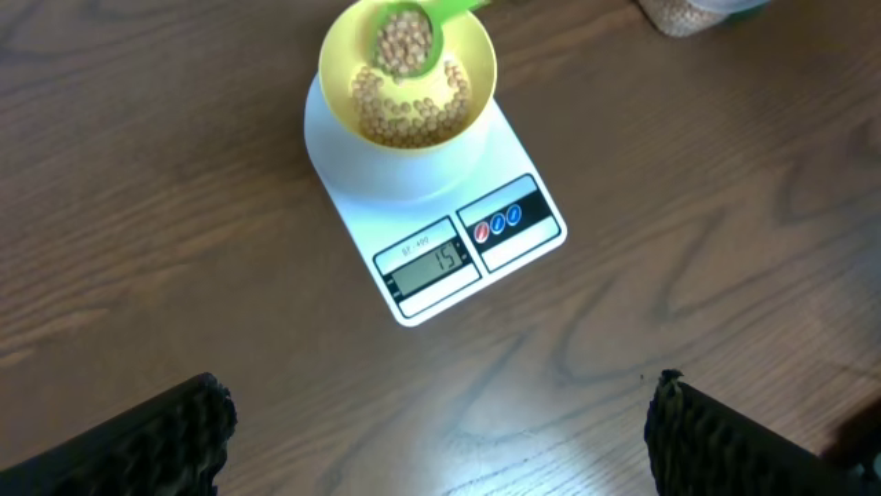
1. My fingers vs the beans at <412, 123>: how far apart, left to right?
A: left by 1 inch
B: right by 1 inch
A: left by 1 inch
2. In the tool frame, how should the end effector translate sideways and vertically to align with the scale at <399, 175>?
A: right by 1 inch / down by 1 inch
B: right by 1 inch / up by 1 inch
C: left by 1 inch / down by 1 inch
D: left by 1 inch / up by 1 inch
C: left by 1 inch / down by 1 inch
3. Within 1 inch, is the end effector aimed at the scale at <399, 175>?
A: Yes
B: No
B: No
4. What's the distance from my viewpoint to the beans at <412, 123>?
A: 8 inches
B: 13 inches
B: 13 inches
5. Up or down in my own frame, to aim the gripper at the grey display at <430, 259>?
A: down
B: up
A: down
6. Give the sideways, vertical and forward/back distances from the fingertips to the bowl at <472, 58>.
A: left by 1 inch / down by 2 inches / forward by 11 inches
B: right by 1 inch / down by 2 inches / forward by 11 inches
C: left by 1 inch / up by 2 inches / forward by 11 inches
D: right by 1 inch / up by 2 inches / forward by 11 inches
D: right by 1 inch / up by 2 inches / forward by 11 inches
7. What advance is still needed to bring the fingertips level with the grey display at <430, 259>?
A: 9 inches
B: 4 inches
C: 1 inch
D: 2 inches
A: 9 inches
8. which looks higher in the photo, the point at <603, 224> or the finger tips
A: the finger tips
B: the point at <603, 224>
B: the point at <603, 224>
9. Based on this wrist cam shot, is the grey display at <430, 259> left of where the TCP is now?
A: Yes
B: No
A: Yes
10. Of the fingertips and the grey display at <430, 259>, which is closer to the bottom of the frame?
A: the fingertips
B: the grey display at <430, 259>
A: the fingertips
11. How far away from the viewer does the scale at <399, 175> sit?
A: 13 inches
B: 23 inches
A: 13 inches
